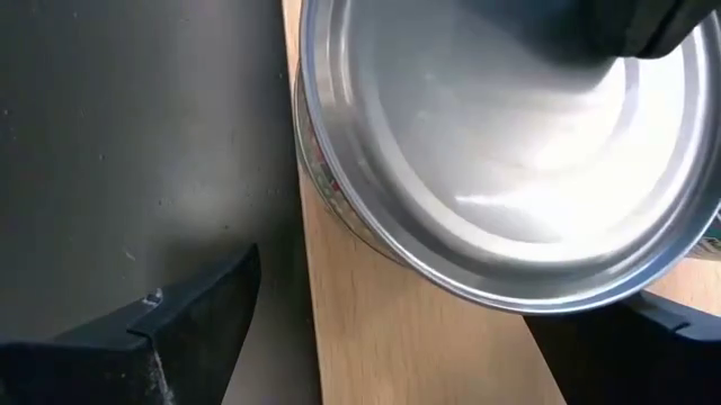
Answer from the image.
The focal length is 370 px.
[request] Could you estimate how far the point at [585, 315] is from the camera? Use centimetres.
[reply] Around 7.6 centimetres.
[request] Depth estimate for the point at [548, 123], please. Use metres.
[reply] Its depth is about 0.071 metres.
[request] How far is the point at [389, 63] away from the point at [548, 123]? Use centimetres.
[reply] Around 3.3 centimetres, point to point.
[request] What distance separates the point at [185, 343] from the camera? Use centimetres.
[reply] That's 6.7 centimetres.
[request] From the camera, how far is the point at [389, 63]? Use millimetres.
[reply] Estimated at 69 millimetres.
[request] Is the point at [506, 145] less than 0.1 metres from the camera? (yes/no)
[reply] yes
